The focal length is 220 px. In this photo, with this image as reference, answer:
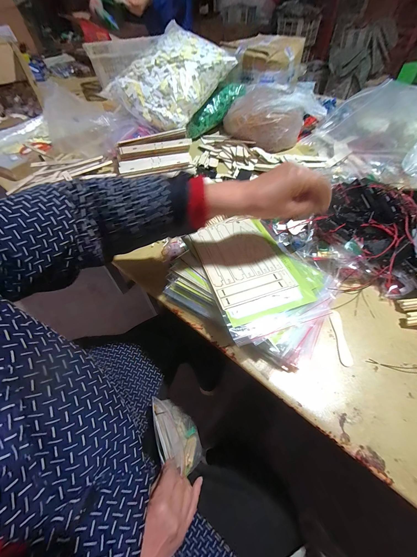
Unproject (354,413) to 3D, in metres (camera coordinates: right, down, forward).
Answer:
(0.197, 0.181, 0.292)

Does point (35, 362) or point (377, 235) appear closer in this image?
point (35, 362)

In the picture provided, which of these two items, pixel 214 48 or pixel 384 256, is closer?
pixel 384 256

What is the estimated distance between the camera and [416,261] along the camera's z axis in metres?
0.370

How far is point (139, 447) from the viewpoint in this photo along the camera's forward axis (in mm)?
235

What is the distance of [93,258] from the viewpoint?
1.002 ft

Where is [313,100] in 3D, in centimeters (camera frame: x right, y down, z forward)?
(33.3, -56.5, 69.0)

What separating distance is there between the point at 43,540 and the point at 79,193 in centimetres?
32.1

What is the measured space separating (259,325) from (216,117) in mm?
740

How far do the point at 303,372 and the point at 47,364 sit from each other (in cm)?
32.0

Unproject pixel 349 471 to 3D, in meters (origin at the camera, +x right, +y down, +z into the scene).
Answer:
(0.789, 1.079, 1.213)

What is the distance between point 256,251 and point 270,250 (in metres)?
0.024

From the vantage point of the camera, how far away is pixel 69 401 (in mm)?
192

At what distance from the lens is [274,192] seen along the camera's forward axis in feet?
0.925

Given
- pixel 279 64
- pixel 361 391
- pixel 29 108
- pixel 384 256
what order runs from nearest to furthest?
pixel 361 391 < pixel 384 256 < pixel 279 64 < pixel 29 108

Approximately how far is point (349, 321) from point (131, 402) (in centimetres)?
44.2

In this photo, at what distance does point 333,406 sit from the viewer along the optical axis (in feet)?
0.967

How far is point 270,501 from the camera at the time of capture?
402 mm

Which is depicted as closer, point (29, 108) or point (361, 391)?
point (361, 391)

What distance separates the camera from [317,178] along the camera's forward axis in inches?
10.78

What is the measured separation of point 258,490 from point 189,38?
1.107 meters

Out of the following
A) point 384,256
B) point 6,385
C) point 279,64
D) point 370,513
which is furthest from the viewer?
point 370,513

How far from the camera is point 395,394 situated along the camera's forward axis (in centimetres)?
30.3
